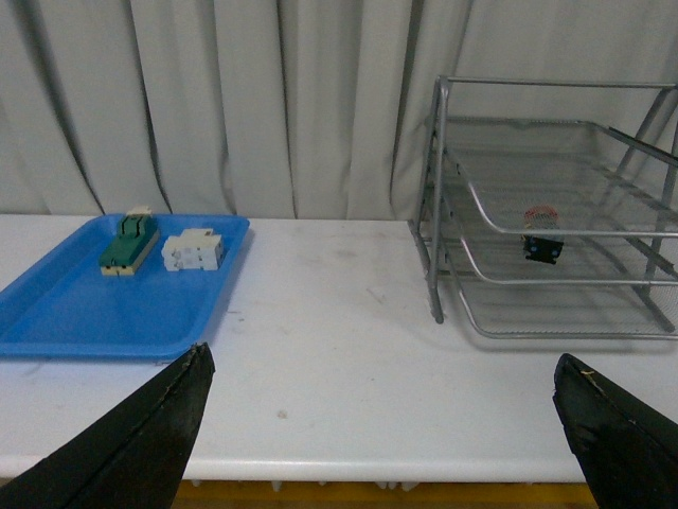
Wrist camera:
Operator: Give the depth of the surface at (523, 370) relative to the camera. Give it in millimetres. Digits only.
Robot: 452
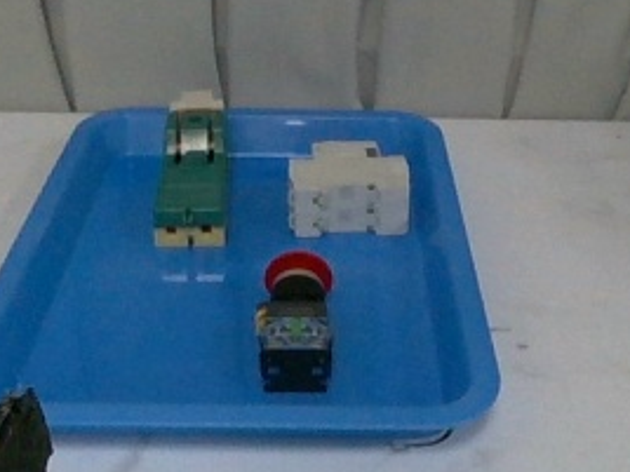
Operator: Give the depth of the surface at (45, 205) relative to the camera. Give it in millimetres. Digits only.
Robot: 584
